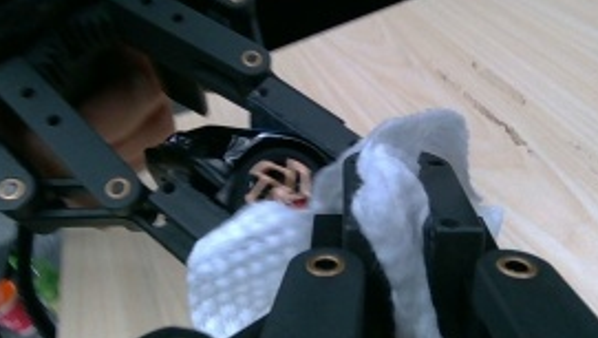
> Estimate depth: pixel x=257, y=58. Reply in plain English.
Along the camera's viewing axis, pixel x=257, y=58 is 132 millimetres out.
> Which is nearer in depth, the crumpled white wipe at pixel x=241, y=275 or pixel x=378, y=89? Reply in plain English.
Comparing the crumpled white wipe at pixel x=241, y=275 and pixel x=378, y=89, the smaller distance from the camera belongs to the crumpled white wipe at pixel x=241, y=275.
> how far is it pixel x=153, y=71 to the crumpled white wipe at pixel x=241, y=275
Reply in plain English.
Between pixel x=153, y=71 and the crumpled white wipe at pixel x=241, y=275, the distance is 101 millimetres.
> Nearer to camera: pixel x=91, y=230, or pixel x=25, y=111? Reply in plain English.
Comparing pixel x=91, y=230 and pixel x=25, y=111, the smaller distance from the camera belongs to pixel x=25, y=111.
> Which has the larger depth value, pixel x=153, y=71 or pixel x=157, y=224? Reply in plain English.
In this photo, of pixel x=153, y=71 and pixel x=157, y=224, the more distant one is pixel x=153, y=71.
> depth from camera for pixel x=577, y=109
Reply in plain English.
Pixel x=577, y=109 lies at roughly 269 millimetres from the camera.
